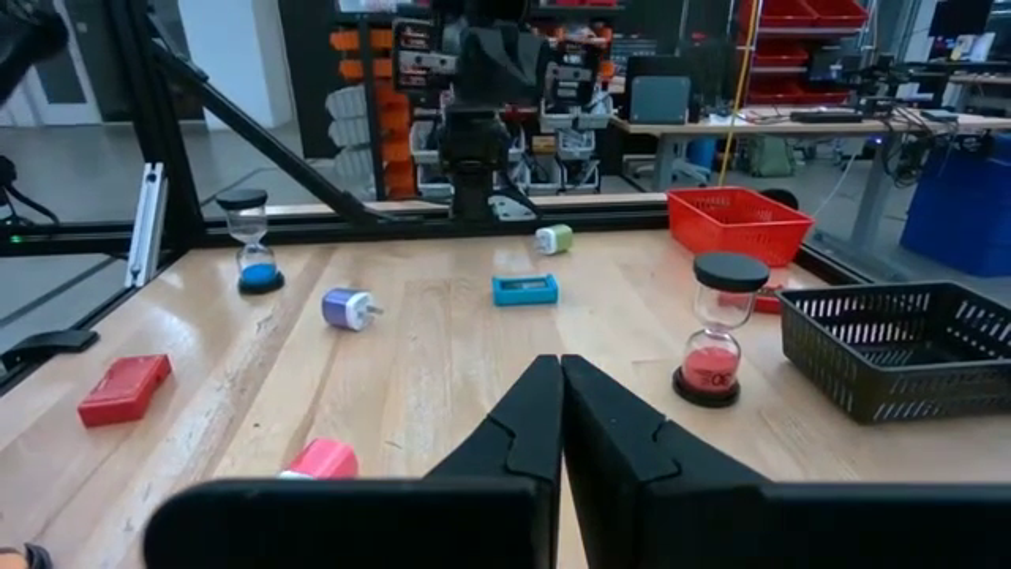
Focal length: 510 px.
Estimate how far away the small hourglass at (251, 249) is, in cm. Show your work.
True span ≈ 10.4 cm
Endpoints: (239, 190), (260, 293)
Span in pixels = √((260 − 239)² + (293 − 190)²) = 105 px
Depth = focal length × true span ÷ span in pixels = 510 × 10.4 ÷ 105 = 50.5 cm
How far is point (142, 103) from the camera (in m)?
0.553
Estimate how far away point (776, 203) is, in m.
0.591
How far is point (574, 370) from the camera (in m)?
0.096
